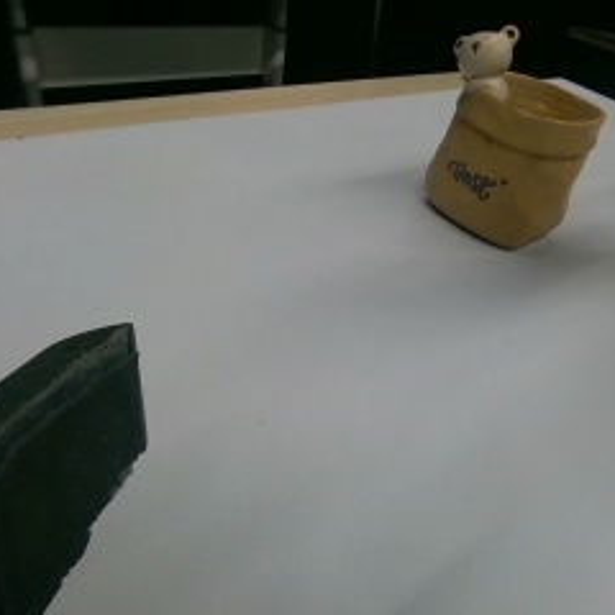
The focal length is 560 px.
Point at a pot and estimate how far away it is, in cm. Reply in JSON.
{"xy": [513, 160], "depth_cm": 29.0}
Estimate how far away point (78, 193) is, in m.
0.290
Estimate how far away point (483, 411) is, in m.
0.219
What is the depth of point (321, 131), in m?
0.409
